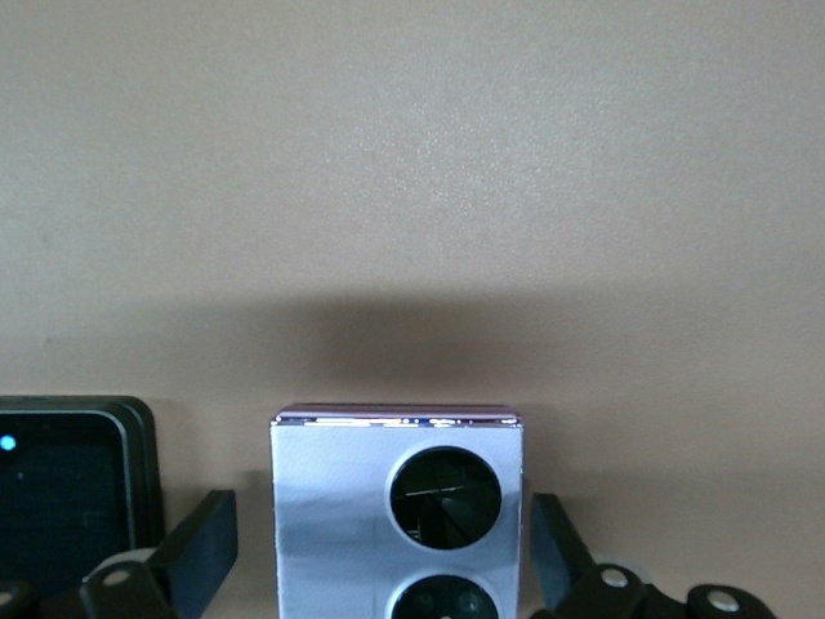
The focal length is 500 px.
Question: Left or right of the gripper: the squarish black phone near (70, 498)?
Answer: Left

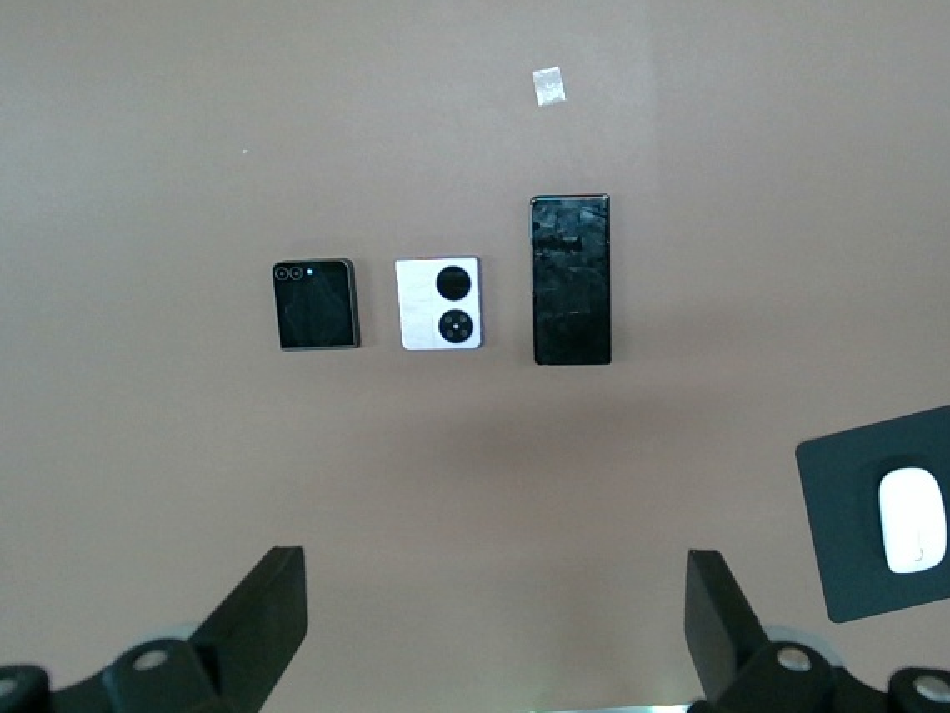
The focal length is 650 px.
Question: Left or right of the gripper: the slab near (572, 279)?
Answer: Right

